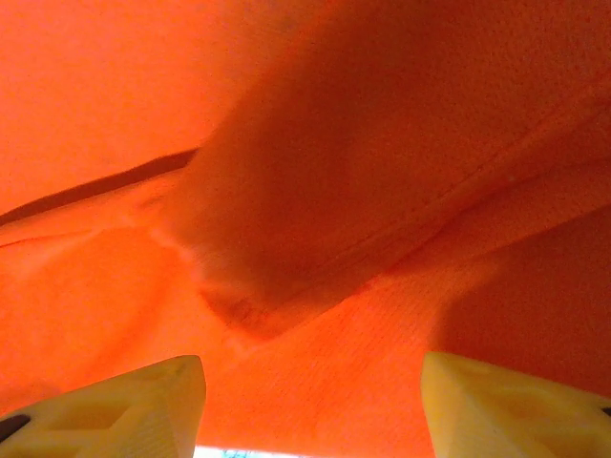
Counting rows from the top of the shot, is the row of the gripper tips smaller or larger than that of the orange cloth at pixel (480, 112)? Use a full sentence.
The row number is larger for the gripper tips.

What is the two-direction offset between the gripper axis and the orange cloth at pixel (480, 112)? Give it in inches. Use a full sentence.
The sideways and vertical offset from the gripper's axis to the orange cloth at pixel (480, 112) is 1.5 inches to the right and 2.4 inches up.

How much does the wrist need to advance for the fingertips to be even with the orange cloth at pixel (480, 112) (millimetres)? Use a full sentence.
The approach depth from the fingertips to the orange cloth at pixel (480, 112) is about 20 millimetres.

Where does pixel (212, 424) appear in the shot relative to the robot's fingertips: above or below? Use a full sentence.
In the shot, pixel (212, 424) is below the robot's fingertips.

